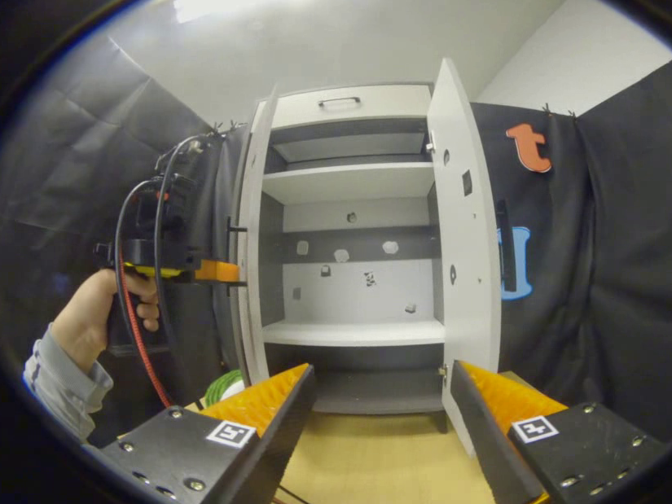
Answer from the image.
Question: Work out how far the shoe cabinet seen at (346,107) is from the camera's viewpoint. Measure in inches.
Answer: 21.5 inches

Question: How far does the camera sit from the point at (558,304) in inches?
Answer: 25.5 inches

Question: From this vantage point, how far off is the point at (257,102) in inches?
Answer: 23.6 inches

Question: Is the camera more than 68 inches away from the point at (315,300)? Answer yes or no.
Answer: no

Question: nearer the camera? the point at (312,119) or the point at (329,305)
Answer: the point at (312,119)

